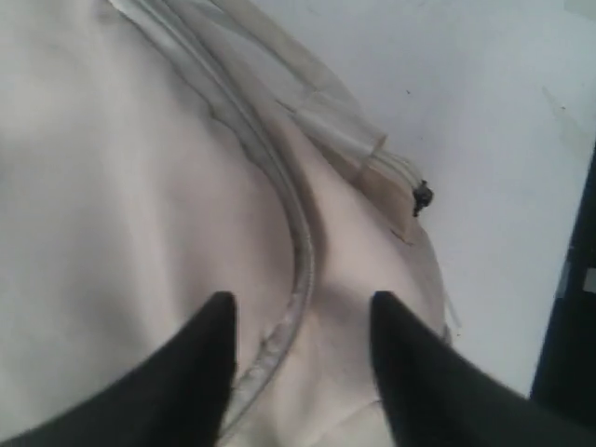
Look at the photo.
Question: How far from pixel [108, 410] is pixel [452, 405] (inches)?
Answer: 2.0in

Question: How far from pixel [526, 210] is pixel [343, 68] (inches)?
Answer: 6.7in

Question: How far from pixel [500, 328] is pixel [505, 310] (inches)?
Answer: 0.5in

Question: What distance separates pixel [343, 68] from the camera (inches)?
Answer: 13.9in

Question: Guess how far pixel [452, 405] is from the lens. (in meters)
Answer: 0.069m

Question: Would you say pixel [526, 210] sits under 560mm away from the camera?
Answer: yep

